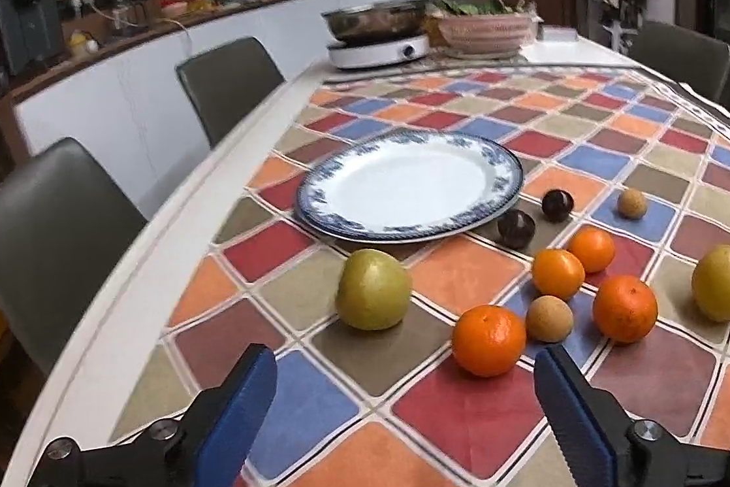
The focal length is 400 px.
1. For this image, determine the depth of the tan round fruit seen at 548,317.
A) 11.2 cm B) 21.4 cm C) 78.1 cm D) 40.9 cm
B
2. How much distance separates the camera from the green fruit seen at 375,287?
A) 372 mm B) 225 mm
B
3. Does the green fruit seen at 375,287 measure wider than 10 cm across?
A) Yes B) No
B
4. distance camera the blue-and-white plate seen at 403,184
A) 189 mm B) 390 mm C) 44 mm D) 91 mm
B
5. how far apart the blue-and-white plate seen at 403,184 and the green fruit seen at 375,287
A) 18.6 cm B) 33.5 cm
A
